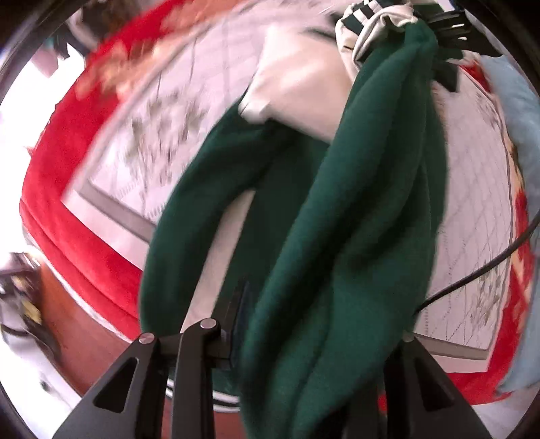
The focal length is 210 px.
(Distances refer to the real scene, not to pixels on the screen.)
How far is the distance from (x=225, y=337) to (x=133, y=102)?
368mm

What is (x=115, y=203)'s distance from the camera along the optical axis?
0.221m

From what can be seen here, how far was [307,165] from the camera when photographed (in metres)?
0.205

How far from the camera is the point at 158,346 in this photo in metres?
0.062

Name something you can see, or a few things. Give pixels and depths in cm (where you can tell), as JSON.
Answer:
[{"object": "red floral blanket", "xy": [53, 194]}, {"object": "dark green garment", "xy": [303, 219]}, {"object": "striped cuff", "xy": [357, 14]}, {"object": "light blue pillow", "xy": [520, 111]}, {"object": "black cable", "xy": [489, 266]}, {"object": "white quilted mat", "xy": [162, 135], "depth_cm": 23.2}]

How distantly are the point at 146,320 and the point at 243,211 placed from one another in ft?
0.480

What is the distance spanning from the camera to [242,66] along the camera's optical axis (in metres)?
0.243

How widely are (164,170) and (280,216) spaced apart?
0.158 metres

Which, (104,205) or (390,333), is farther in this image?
(104,205)

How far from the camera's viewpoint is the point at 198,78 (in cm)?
24.1

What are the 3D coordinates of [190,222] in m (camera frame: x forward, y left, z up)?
(0.178, 0.073, 0.008)

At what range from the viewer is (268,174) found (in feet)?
0.685

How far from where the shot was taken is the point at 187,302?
18.6cm

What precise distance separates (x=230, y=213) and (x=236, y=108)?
0.113m

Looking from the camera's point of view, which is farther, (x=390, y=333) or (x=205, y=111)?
(x=205, y=111)

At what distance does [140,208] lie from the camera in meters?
0.222

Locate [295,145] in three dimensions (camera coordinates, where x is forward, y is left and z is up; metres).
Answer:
(0.210, -0.026, 0.093)
